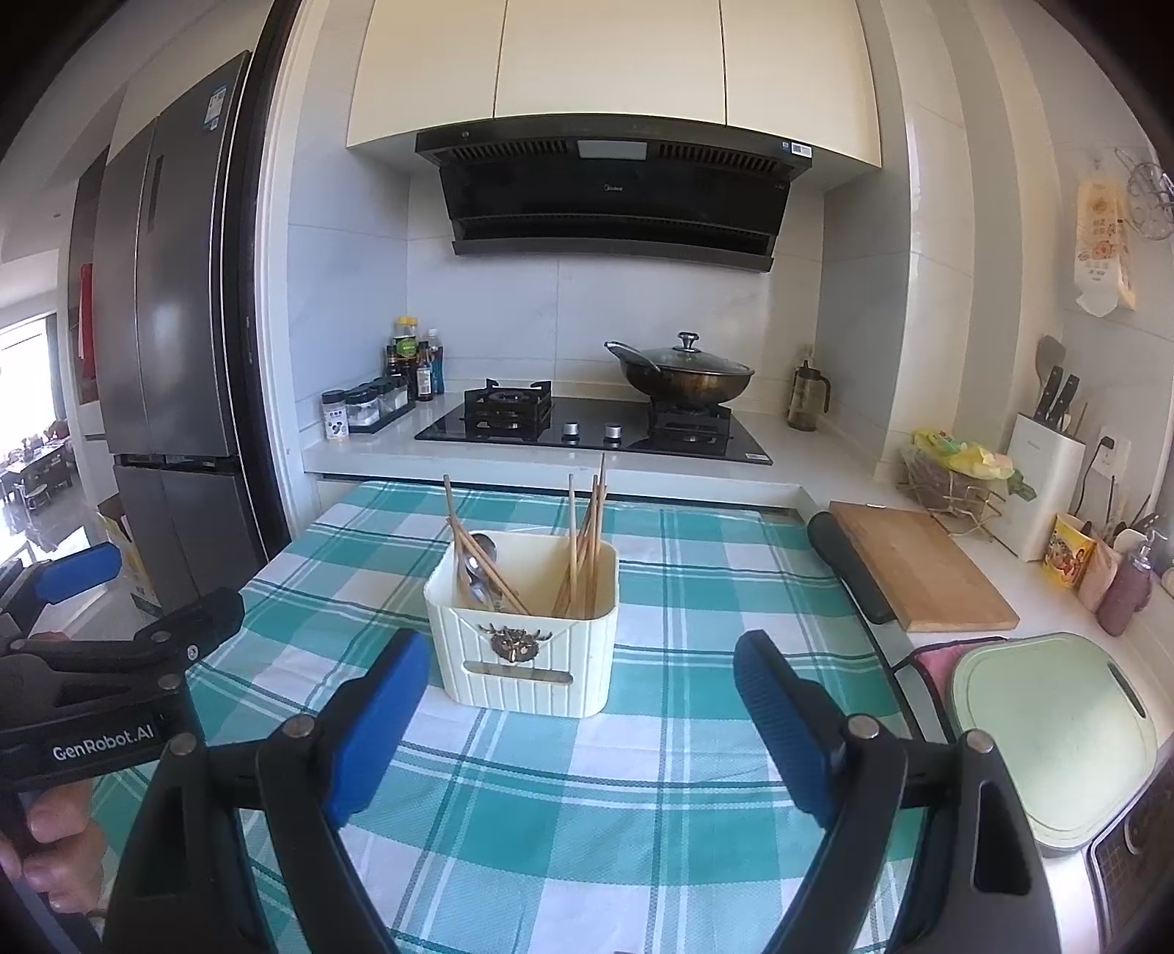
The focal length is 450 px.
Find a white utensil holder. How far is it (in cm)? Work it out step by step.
Location: (560, 671)
Edge pixels: (428, 613), (614, 631)
Span in the image = √((614 - 428)² + (631 - 613)²) = 187 px
Actual span ≈ 15.2 cm
Depth = focal length · actual span / span in the image = 450 · 15.2 / 187 = 36.6 cm
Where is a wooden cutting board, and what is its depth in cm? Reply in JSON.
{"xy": [931, 584], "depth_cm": 44.3}
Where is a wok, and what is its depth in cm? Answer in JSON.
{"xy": [687, 376], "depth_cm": 88.8}
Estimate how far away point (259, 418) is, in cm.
75.3
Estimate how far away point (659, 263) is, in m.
1.141
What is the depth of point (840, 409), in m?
1.017
